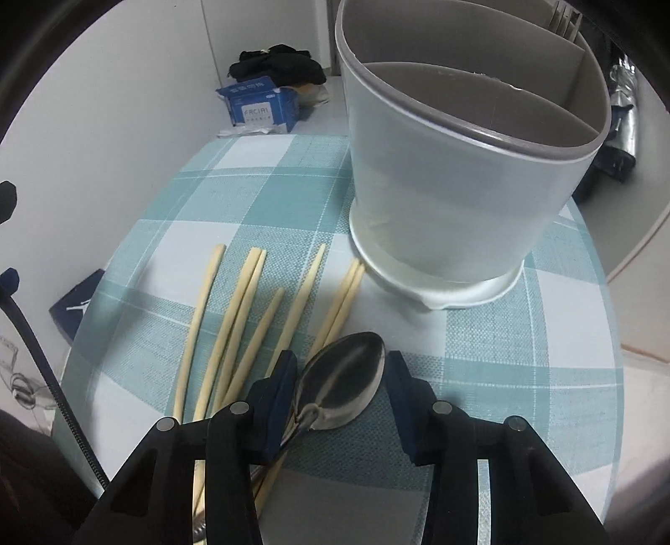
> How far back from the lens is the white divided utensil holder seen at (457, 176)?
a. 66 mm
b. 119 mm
a
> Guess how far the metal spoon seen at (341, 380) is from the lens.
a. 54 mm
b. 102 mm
b
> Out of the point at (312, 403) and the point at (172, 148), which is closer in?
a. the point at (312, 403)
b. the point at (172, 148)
a
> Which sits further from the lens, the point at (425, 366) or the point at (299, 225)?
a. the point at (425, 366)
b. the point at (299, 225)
b
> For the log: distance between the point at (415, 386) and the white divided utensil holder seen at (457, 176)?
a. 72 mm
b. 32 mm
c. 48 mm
a
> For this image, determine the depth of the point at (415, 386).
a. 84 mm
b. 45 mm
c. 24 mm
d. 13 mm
a
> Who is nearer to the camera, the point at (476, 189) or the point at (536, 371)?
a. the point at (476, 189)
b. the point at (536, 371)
a
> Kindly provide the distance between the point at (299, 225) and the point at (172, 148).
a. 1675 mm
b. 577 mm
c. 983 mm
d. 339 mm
c
